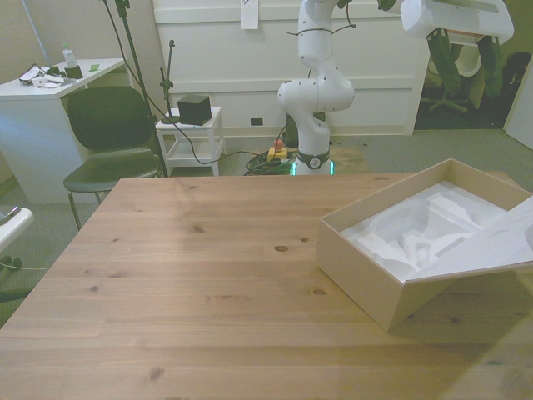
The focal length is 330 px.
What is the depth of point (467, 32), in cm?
52.7
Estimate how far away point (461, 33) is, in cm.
52.7
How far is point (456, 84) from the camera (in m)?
0.486
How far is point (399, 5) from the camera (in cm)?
61.8
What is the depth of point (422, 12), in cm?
47.8
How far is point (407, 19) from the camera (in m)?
0.503
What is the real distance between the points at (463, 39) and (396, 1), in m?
0.154
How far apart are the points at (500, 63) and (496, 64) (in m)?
0.008
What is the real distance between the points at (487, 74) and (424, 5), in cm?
16.0
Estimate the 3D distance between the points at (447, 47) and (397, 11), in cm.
19.9
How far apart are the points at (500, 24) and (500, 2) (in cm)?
4.5
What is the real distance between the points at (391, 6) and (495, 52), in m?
0.210
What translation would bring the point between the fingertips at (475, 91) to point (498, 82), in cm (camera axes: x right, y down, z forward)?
3.9, -1.5, 0.6
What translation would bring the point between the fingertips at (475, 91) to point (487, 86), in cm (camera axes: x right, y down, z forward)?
3.4, -1.6, 2.3
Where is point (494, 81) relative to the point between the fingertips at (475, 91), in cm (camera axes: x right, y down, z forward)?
3.7, -2.0, 1.2
